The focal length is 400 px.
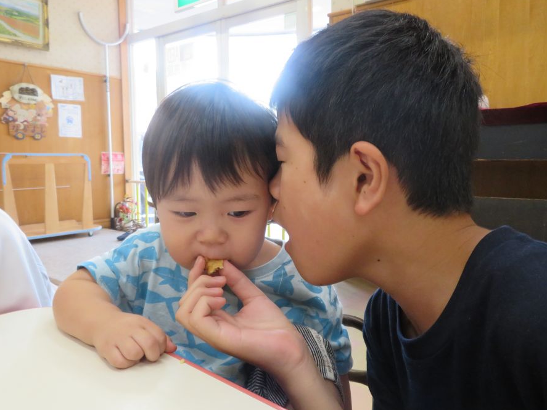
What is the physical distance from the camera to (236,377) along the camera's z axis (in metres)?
0.83

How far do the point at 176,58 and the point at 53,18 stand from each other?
5.01 feet

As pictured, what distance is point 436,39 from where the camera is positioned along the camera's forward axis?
66cm

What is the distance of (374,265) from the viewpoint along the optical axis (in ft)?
2.34

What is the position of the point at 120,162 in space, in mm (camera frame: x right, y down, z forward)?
(-2190, -610, 5631)

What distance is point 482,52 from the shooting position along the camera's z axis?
2.41 meters

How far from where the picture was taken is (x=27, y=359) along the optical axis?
1.81 ft

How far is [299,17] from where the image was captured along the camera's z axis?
3884 mm

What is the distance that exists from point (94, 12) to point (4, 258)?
17.2 ft

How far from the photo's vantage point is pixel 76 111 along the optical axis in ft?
16.7

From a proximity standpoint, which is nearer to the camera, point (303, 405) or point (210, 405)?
point (210, 405)

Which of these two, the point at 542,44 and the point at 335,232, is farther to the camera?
the point at 542,44

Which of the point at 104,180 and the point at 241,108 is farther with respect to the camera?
the point at 104,180

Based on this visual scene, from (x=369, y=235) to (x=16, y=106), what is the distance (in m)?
5.12

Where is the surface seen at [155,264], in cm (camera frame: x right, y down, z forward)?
(-27, 14, 91)

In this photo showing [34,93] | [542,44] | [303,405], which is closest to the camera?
[303,405]

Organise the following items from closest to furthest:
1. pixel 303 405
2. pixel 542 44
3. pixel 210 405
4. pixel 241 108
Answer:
pixel 210 405 < pixel 303 405 < pixel 241 108 < pixel 542 44

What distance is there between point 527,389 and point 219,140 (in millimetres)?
607

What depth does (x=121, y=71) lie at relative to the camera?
18.1 feet

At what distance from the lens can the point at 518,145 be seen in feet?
5.81

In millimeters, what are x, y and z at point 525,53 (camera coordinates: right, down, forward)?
(1441, -868, 2276)

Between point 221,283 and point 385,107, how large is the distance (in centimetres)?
40

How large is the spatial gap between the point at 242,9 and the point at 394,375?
427 cm
